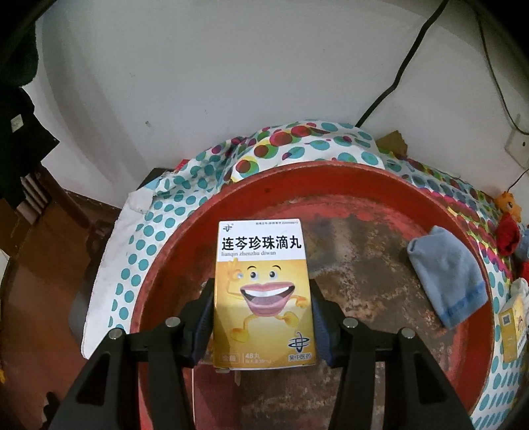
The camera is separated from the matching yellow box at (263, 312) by 9.6cm.
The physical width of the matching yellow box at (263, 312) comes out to 4.9cm.
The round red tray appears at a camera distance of 19.4cm.
